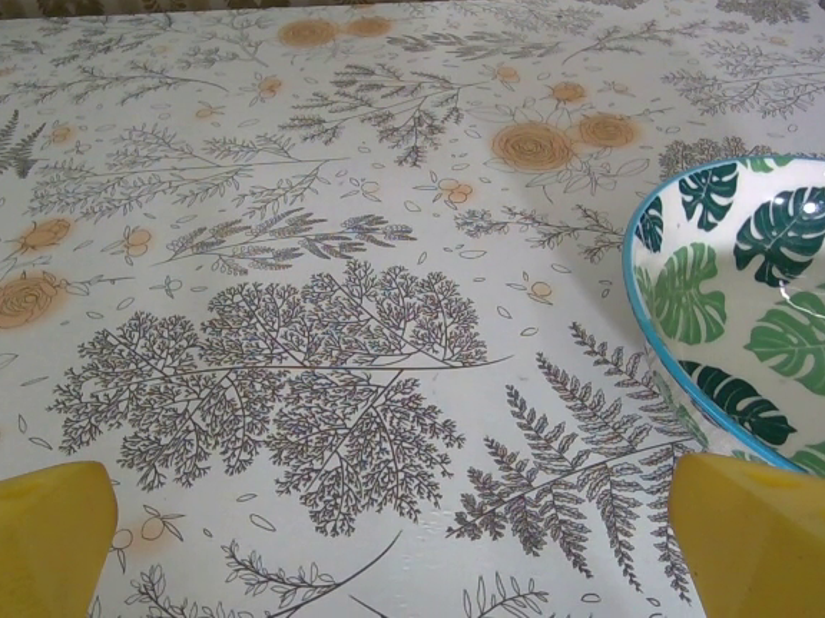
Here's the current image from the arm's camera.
Along the direction of approach, how far does the leaf-patterned bowl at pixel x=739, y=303 lie ahead of the tips? Answer in a sentence.
The leaf-patterned bowl is 10.1 cm ahead.
